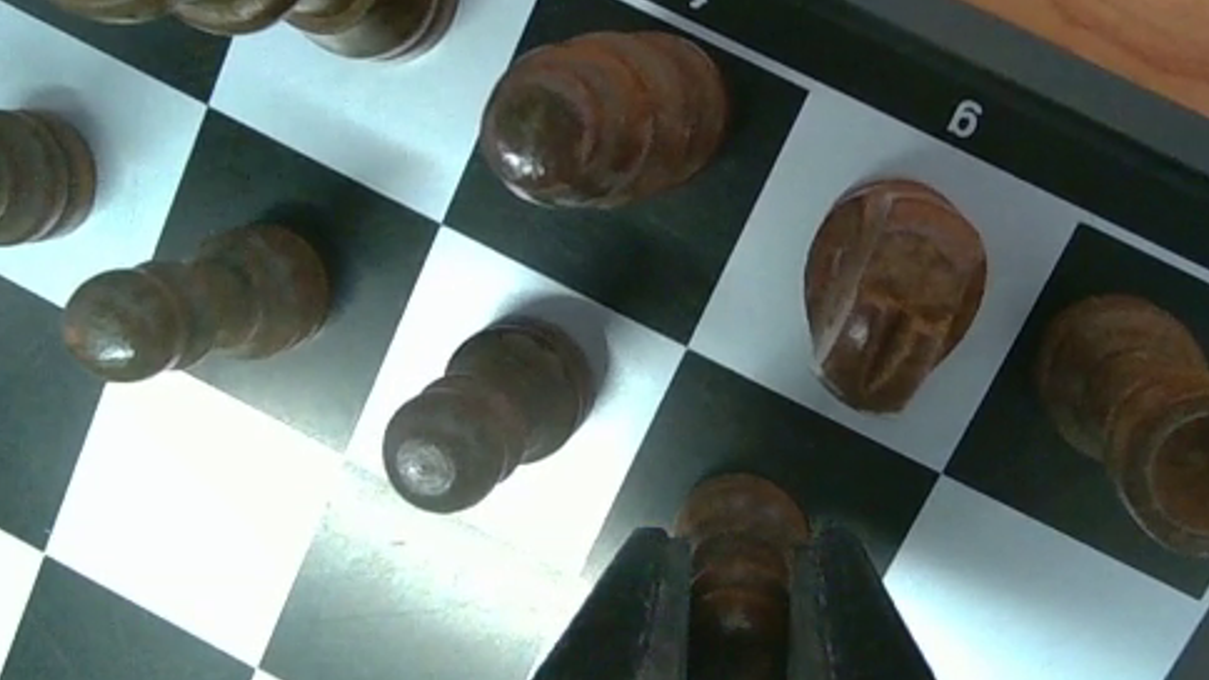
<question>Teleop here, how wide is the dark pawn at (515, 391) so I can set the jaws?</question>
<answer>1.2cm</answer>
